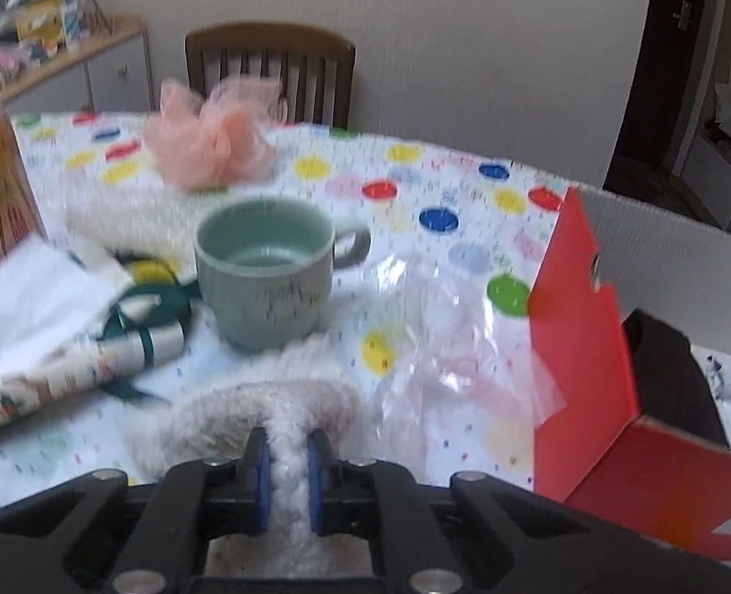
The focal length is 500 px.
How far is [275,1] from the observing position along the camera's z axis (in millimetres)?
1068

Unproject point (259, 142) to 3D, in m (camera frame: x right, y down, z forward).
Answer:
(-0.101, -0.153, 0.475)

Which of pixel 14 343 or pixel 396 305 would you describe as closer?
pixel 14 343

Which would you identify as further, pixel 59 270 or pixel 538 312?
pixel 538 312

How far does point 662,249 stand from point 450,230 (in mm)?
195

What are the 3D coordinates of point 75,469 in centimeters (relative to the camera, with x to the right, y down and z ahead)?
(-15.7, 9.5, 23.2)

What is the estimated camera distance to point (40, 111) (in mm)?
766

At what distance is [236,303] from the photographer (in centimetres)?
28.4

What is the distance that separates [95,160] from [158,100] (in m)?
0.865

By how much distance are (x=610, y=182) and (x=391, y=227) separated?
2.435 m

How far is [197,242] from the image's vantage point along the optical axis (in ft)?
0.944

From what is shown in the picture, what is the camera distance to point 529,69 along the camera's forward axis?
3.672ft

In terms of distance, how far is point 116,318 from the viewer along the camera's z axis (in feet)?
0.937

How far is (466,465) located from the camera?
0.272m

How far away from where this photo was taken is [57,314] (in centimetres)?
29.1

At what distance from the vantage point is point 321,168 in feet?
1.731

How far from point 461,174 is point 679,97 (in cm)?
280.3

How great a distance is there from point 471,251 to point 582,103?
97.6 centimetres

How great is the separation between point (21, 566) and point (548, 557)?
0.236 feet

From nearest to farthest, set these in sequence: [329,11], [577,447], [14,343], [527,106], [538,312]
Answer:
1. [577,447]
2. [14,343]
3. [538,312]
4. [329,11]
5. [527,106]

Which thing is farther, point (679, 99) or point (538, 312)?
point (679, 99)

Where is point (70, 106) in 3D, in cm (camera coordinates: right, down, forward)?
(-59.8, -41.2, 86.8)

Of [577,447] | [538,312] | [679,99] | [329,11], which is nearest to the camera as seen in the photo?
[577,447]
